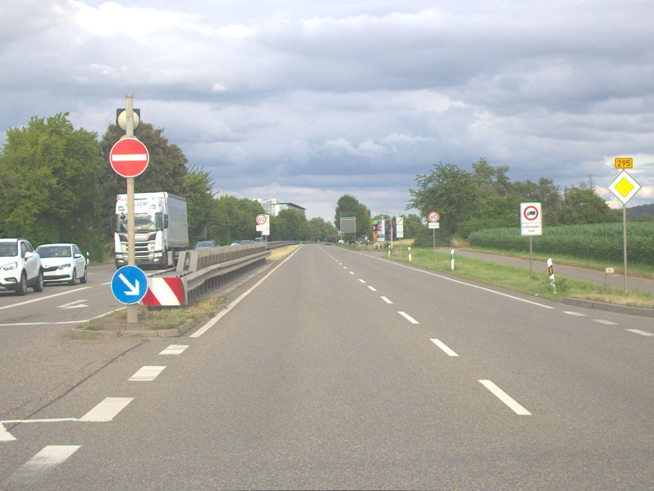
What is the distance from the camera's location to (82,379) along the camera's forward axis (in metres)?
14.9

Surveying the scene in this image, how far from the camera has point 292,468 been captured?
373 inches

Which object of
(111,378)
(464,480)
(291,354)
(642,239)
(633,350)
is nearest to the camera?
(464,480)

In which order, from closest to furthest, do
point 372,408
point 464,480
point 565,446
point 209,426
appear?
point 464,480 → point 565,446 → point 209,426 → point 372,408

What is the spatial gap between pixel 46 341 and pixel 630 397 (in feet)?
32.4

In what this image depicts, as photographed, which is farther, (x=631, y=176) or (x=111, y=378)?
(x=631, y=176)

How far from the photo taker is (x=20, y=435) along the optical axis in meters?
10.9

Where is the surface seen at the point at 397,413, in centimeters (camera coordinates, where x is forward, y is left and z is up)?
(1237, -63, -147)

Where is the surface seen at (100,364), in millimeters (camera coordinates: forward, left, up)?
(16586, 2681, -1400)

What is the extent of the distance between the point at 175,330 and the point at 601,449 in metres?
10.8

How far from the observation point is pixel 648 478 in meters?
9.26

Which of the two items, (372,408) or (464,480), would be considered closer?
(464,480)

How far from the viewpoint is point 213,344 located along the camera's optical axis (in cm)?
1951

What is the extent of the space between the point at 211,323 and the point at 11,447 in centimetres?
1376

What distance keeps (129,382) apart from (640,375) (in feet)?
19.4

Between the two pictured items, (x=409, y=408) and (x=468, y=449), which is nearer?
(x=468, y=449)

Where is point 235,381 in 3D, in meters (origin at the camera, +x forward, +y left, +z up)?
(14.86, 0.97, -1.43)

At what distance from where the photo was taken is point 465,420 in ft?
39.2

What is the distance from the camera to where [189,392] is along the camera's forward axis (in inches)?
546

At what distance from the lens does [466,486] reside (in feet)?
28.8

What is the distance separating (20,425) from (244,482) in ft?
10.5

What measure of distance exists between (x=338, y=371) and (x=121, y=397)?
3.43 metres

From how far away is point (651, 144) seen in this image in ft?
105
